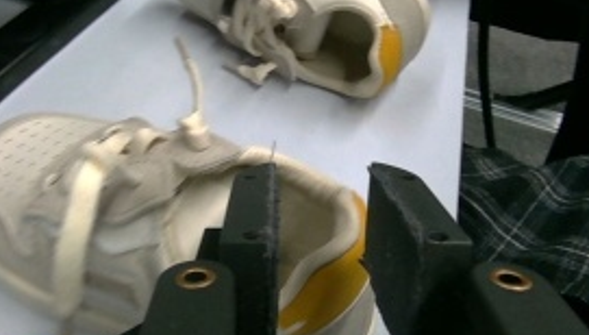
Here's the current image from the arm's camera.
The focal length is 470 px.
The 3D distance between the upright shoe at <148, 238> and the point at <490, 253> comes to 0.233m.
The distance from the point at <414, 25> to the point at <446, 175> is 0.081m.
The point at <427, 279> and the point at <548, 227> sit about 0.261m from each other.
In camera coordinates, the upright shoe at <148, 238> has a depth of 0.129m.
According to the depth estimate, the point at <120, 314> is 0.143m from the camera.
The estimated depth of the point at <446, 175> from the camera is 0.247m.
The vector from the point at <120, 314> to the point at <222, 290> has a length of 0.093m.
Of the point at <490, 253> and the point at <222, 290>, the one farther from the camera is the point at <490, 253>.
